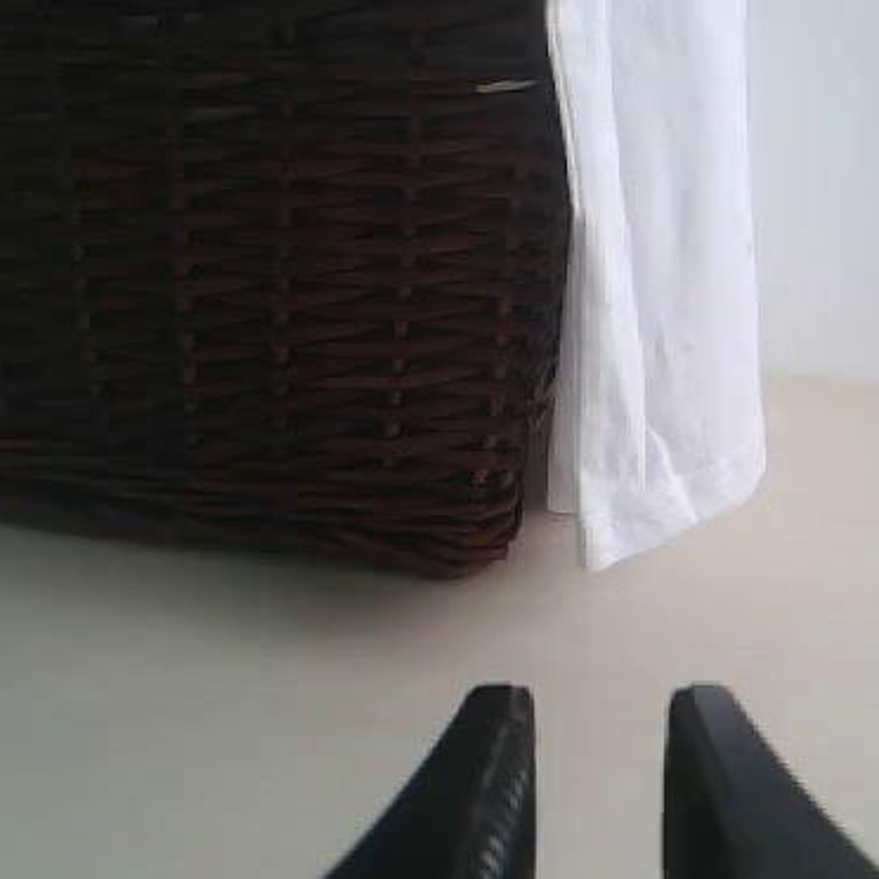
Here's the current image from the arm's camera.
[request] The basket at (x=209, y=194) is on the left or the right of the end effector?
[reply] left
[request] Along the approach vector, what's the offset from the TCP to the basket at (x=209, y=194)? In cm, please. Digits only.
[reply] 30.2
